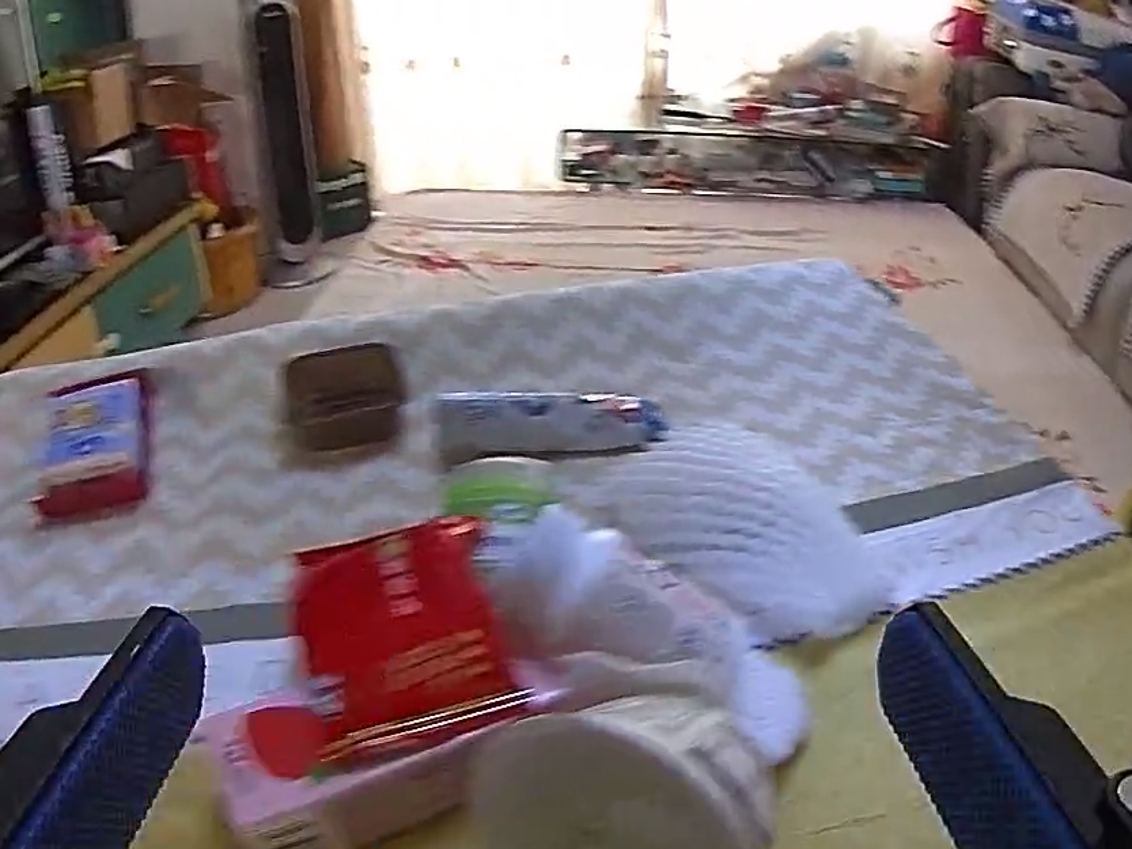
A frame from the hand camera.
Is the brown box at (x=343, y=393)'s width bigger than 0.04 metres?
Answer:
yes
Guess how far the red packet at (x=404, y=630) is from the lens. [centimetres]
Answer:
around 26.1 centimetres
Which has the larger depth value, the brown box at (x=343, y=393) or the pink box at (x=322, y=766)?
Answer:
the brown box
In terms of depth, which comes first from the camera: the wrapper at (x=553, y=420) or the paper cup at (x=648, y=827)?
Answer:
the paper cup
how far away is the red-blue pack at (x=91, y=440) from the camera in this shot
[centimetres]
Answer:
around 41.1 centimetres
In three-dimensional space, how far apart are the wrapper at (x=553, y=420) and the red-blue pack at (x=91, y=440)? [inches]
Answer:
around 9.9 inches
